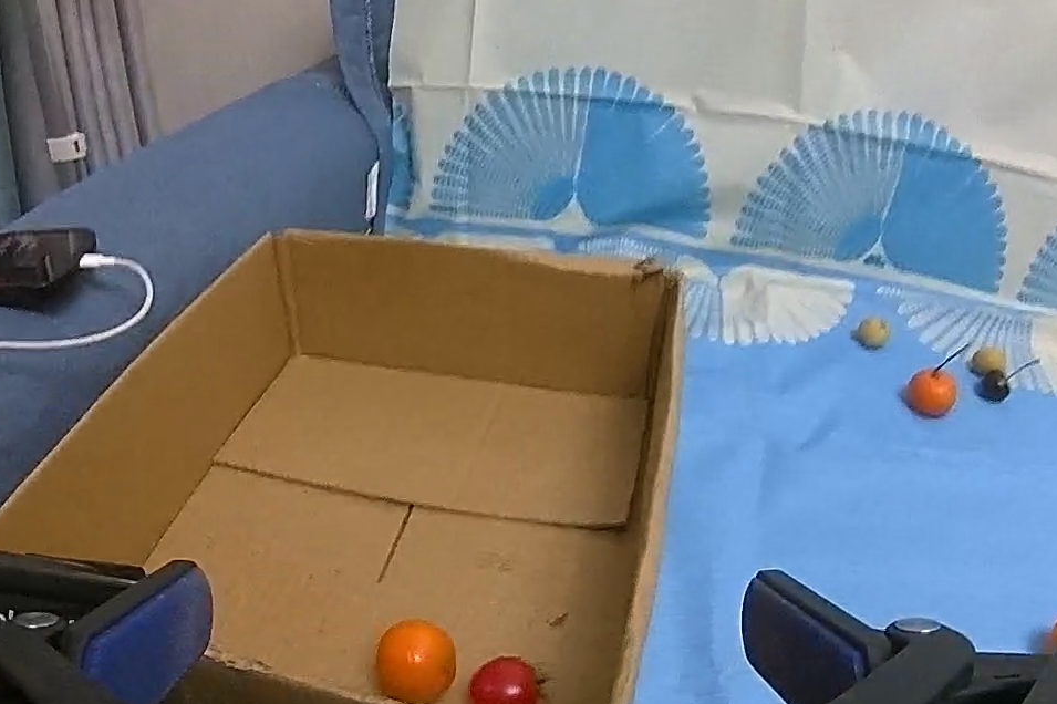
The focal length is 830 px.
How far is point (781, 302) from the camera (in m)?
0.700
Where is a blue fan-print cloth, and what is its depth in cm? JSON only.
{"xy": [986, 518], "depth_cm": 47.5}
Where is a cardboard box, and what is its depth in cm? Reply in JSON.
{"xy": [372, 433], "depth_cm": 53.9}
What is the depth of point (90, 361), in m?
0.438
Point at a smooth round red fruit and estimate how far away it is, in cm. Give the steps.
Position in the image: (507, 689)
Endpoints: (468, 689), (538, 689)
Span in pixels = 538 - 468 = 70 px
Real span ~ 3.0 cm
Depth = focal length * real span / span in pixels = 830 * 3.0 / 70 = 35.6 cm
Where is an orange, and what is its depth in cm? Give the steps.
Position in the image: (415, 653)
Endpoints: (375, 663), (455, 663)
Span in pixels = 455 - 375 = 80 px
Real span ~ 3.6 cm
Depth = focal length * real span / span in pixels = 830 * 3.6 / 80 = 37.4 cm
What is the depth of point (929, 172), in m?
0.670
